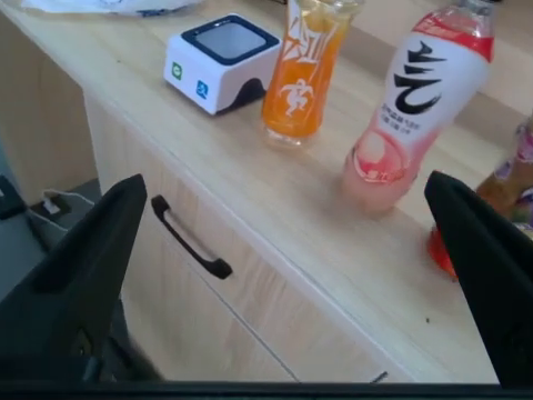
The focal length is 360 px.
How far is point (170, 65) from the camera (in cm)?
41.7
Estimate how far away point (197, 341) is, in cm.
64.9
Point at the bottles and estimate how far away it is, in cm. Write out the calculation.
Position in the image: (408, 112)
Edge pixels: (386, 77), (451, 122)
Span in pixels = √((451 − 386)² + (122 − 77)²) = 79 px
Actual span ≈ 6.0 cm
Depth = focal length × actual span ÷ span in pixels = 360 × 6.0 ÷ 79 = 27.3 cm
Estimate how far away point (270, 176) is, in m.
0.369
